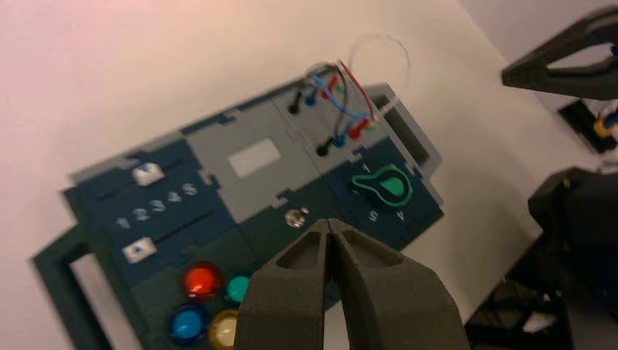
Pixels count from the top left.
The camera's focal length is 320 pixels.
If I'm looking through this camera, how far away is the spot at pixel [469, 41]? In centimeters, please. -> 59.2 cm.
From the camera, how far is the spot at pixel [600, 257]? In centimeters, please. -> 33.3 cm.
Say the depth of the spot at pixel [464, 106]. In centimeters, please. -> 53.2 cm.
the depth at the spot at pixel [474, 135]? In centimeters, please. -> 51.8 cm.
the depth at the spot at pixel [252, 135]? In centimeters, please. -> 32.0 cm.
